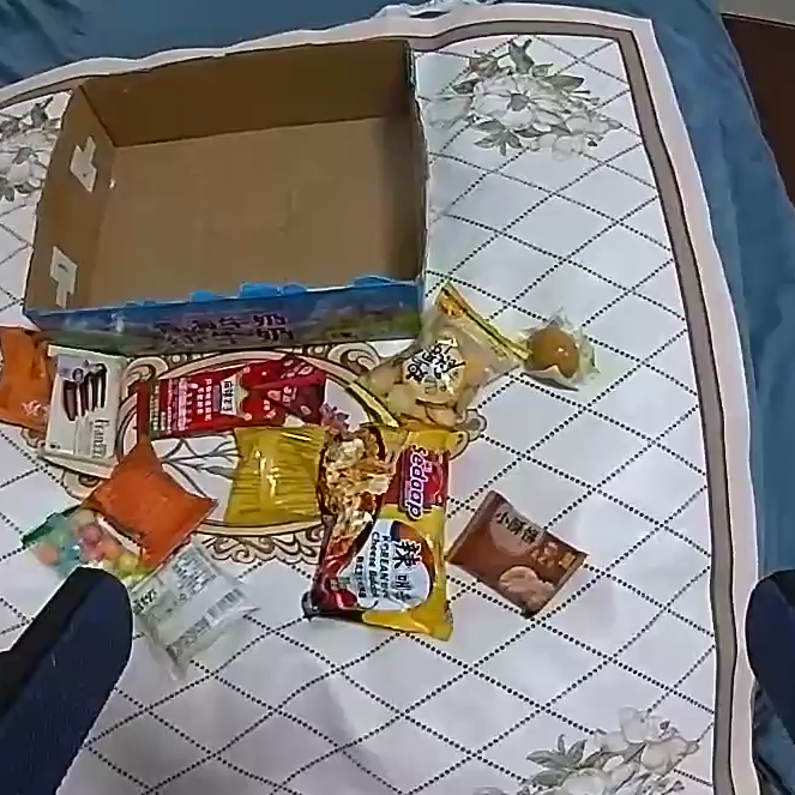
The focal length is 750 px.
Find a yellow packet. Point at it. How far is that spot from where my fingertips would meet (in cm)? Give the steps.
Where the fingertips would meet: at (448, 559), depth ≈ 12.9 cm
Yellow packet: at (270, 473), depth ≈ 50.3 cm
Forward = object depth − fingertip depth = 50.3 − 12.9 = 37.4 cm
Right of the fingertips ≈ -12.0 cm
Down from the fingertips ≈ 4.6 cm
Total distance = √(forward² + right² + down²) = √(37.4² + (-12.0)² + 4.6²) = 39.5 cm
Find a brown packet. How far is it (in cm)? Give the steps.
Pixel: (516, 550)
Opposite edges: (467, 524), (559, 589)
Size in pixels = √((559 − 467)² + (589 − 524)²) = 113 px
Real size ≈ 7.4 cm
Distance = focal length × real size ÷ size in pixels = 750 × 7.4 ÷ 113 = 49.1 cm
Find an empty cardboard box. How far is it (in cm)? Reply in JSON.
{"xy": [240, 197], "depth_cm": 59.6}
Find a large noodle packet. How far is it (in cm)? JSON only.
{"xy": [384, 544], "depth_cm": 47.1}
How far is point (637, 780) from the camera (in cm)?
41.4
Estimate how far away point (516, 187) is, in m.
0.57
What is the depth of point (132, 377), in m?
0.54
